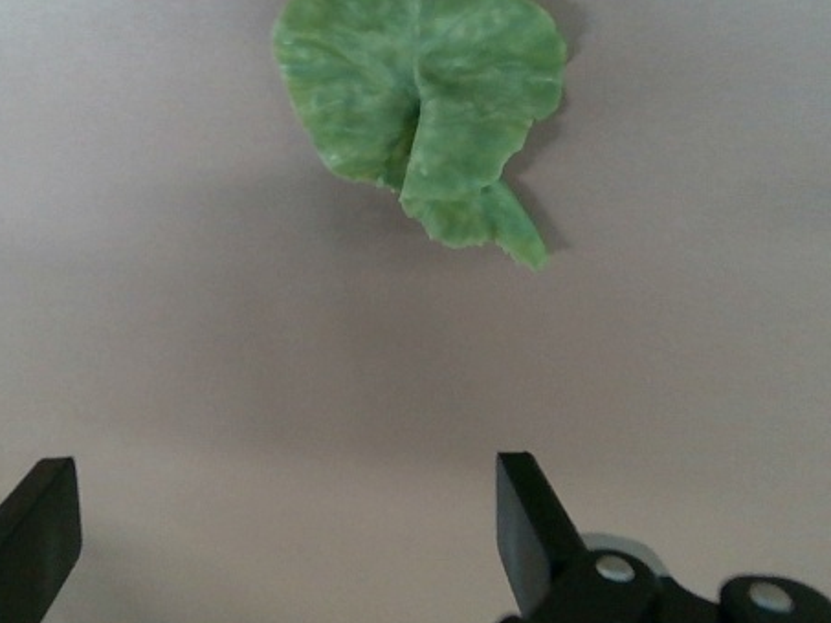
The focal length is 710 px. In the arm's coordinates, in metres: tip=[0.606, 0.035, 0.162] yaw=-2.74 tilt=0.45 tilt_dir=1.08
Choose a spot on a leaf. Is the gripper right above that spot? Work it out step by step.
Leaf: pixel (419, 61)
Spot straight below the gripper: (435, 216)
Error right in the image ≈ -0.012 m
Error up in the image ≈ 0.062 m
Image right, in the arm's axes = (cos(yaw), sin(yaw)) = (cos(-2.74), sin(-2.74)) = (-0.920, -0.391)
Image up, in the arm's axes = (-sin(yaw), cos(yaw)) = (0.391, -0.920)
Move = error right · image right + error up · image up = -0.012 · (-0.920, -0.391) + 0.062 · (0.391, -0.920) = (0.035, -0.052) m
Goal = tip + move = (0.606, 0.035) + (0.035, -0.052) = (0.641, -0.017) m
Distance to move = √(0.035² + (-0.052)²) = 0.063 m
Lined up (within 0.02 m)? 0.063 ≥ 0.02, so no
